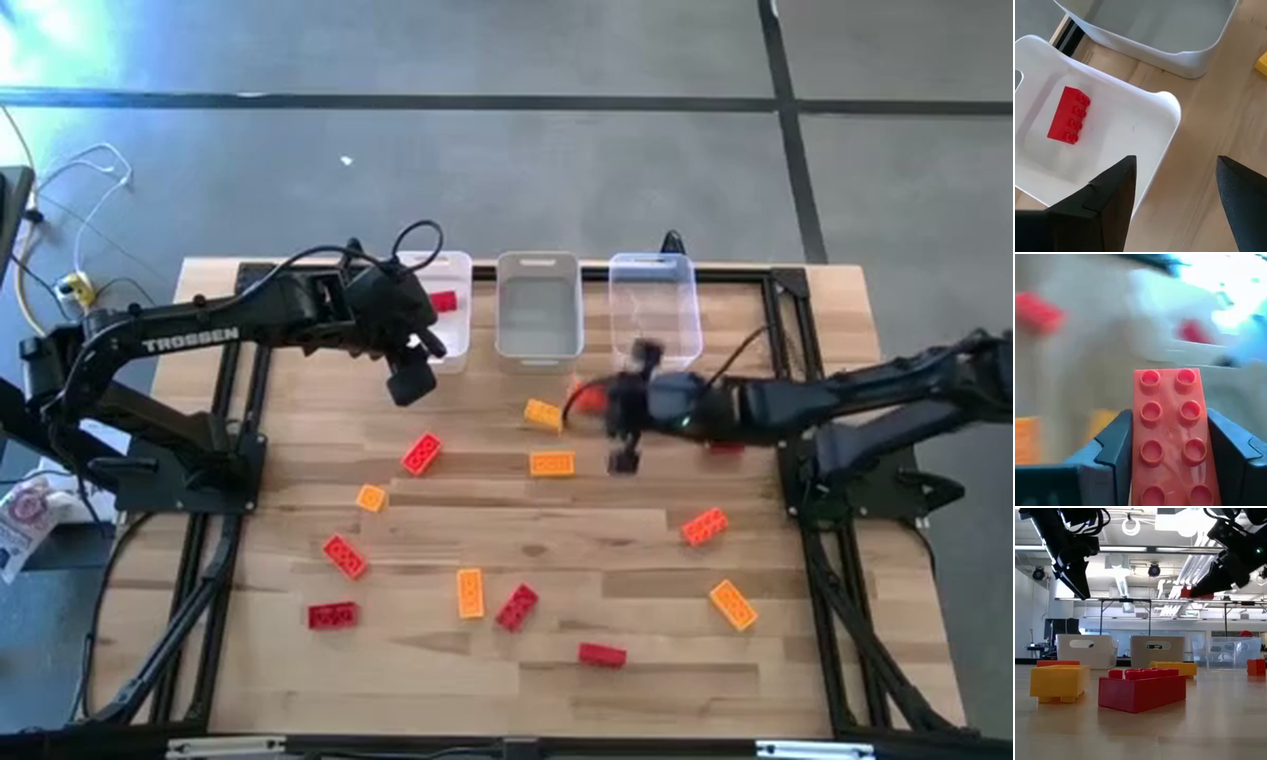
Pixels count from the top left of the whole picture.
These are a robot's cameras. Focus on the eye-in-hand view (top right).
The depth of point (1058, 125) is 27 centimeters.
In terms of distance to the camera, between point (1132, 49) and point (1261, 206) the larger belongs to point (1132, 49).
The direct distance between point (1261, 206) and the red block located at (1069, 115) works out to 24 centimeters.
